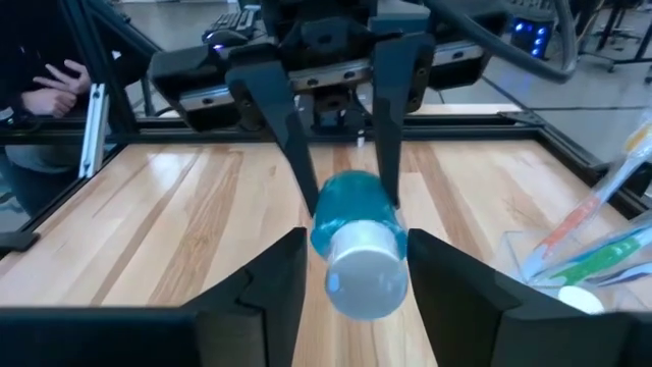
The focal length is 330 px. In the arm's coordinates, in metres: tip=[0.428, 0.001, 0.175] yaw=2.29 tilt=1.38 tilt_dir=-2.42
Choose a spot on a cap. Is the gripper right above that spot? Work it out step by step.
Cap: at (364, 270)
Going straight down, the gripper lands at: (358, 240)
Offset right in the image ~ 0.001 m
Offset up in the image ~ -0.022 m
Image right, in the arm's axes = (cos(yaw), sin(yaw)) = (cos(2.29), sin(2.29)) = (-0.659, 0.752)
Image up, in the arm's axes = (-sin(yaw), cos(yaw)) = (-0.752, -0.659)
Move = offset right * image right + offset up * image up = 0.001 * (-0.659, 0.752) + (-0.022) * (-0.752, -0.659) = (0.016, 0.015) m
New position = tip + move = (0.428, 0.001) + (0.016, 0.015) = (0.444, 0.016) m
Length of the move = sqrt(0.016**2 + 0.015**2) = 0.022 m
Lined up (within 0.02 m)? 0.022 >= 0.02, so no
